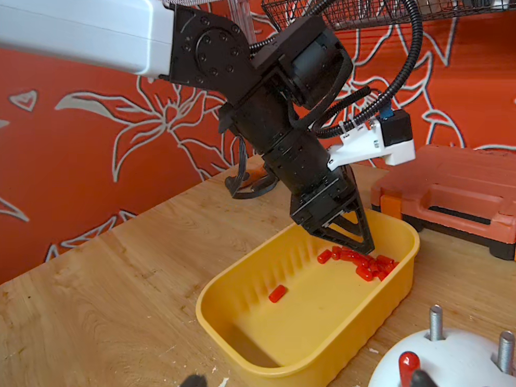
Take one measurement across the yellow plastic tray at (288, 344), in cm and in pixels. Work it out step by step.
True span ≈ 17.0 cm
Edge pixels: (266, 242), (366, 342)
Apparent span = √((366 - 266)² + (342 - 242)²) = 141 px
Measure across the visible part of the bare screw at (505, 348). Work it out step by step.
True span ≈ 2.5 cm
Edge pixels: (504, 373), (507, 330)
Apparent span = √((507 - 504)² + (373 - 330)²) = 43 px
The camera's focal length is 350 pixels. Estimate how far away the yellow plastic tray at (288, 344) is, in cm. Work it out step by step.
Depth = focal length × true span / apparent span = 350 × 17.0 / 141 = 42.2 cm
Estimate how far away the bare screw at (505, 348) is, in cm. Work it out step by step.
Depth = focal length × true span / apparent span = 350 × 2.5 / 43 = 20.3 cm
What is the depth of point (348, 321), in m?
0.319
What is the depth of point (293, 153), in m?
0.368
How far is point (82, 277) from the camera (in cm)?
58.0
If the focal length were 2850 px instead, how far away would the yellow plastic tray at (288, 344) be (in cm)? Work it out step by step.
Depth = focal length × true span / apparent span = 2850 × 17.0 / 141 = 343.6 cm
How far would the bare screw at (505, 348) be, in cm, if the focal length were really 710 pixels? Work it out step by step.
Depth = focal length × true span / apparent span = 710 × 2.5 / 43 = 41.3 cm
